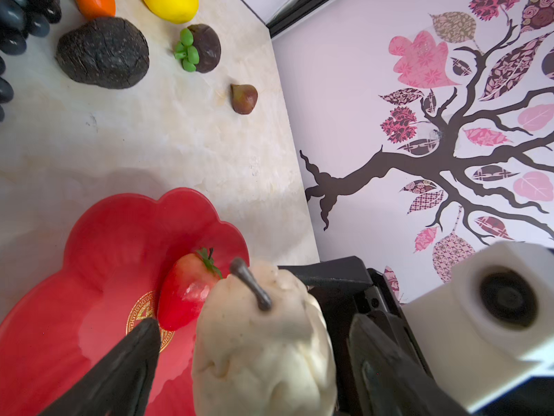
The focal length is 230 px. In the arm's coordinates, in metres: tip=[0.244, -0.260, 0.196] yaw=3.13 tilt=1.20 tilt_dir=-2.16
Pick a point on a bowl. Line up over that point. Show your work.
Bowl: at (60, 306)
Where the gripper would land: (75, 321)
Error right in the image ≈ -0.019 m
Error up in the image ≈ 0.011 m
Image right, in the arm's axes = (cos(yaw), sin(yaw)) = (cos(3.13), sin(3.13)) = (-1.000, 0.012)
Image up, in the arm's axes = (-sin(yaw), cos(yaw)) = (-0.012, -1.000)
Move = error right * image right + error up * image up = -0.019 * (-1.000, 0.012) + 0.011 * (-0.012, -1.000) = (0.019, -0.011) m
Goal = tip + move = (0.244, -0.260) + (0.019, -0.011) = (0.263, -0.271) m
Distance to move = sqrt(0.019^2 + (-0.011)^2) = 0.022 m
Lined up before moving (within 0.02 m)? 0.022 >= 0.02, so no
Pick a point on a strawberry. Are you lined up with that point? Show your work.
Strawberry: at (186, 291)
Where the gripper would land: (75, 321)
Error right in the image ≈ 0.081 m
Error up in the image ≈ 0.025 m
Image right, in the arm's axes = (cos(yaw), sin(yaw)) = (cos(3.13), sin(3.13)) = (-1.000, 0.012)
Image up, in the arm's axes = (-sin(yaw), cos(yaw)) = (-0.012, -1.000)
Move = error right * image right + error up * image up = 0.081 * (-1.000, 0.012) + 0.025 * (-0.012, -1.000) = (-0.081, -0.024) m
Goal = tip + move = (0.244, -0.260) + (-0.081, -0.024) = (0.163, -0.284) m
Distance to move = sqrt((-0.081)^2 + (-0.024)^2) = 0.084 m
Lined up (within 0.02 m)? 0.084 >= 0.02, so no
